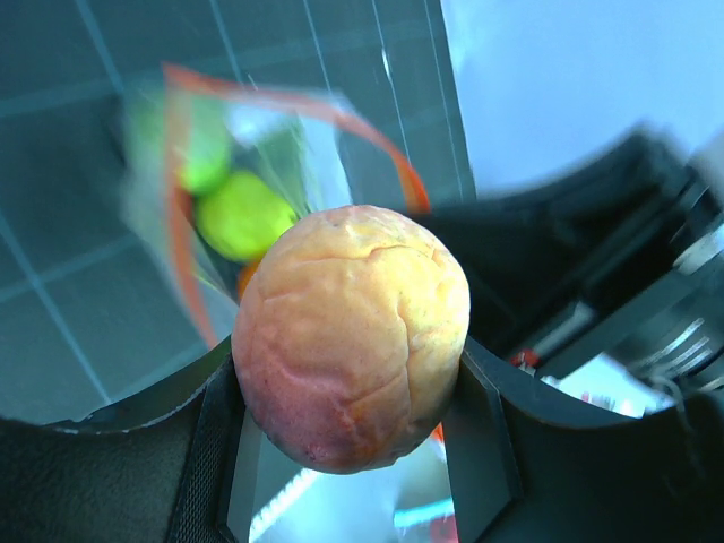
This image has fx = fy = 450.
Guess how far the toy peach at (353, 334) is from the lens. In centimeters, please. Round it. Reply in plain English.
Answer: The image puts the toy peach at (353, 334) at a depth of 9 cm.
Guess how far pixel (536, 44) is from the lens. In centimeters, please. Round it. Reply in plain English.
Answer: The image puts pixel (536, 44) at a depth of 60 cm.
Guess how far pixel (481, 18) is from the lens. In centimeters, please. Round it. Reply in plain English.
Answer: The image puts pixel (481, 18) at a depth of 63 cm.
